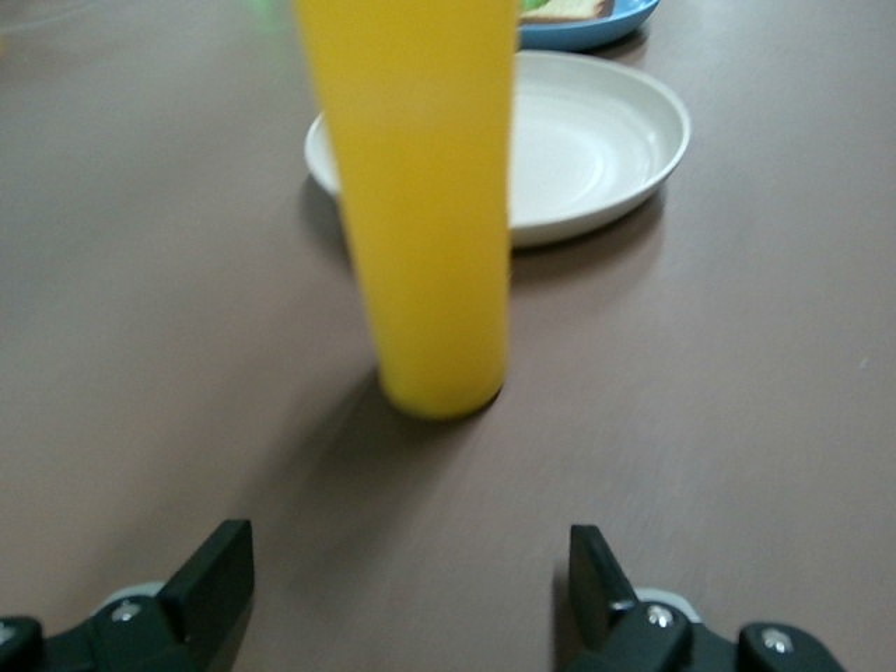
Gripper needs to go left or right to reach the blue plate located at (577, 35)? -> Right.
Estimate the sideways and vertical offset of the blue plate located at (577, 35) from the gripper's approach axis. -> Right: 10.5 centimetres, up: 25.2 centimetres.
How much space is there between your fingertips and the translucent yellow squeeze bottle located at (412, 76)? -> 12.5 centimetres.
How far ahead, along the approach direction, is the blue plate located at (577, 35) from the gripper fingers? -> 25.7 centimetres.
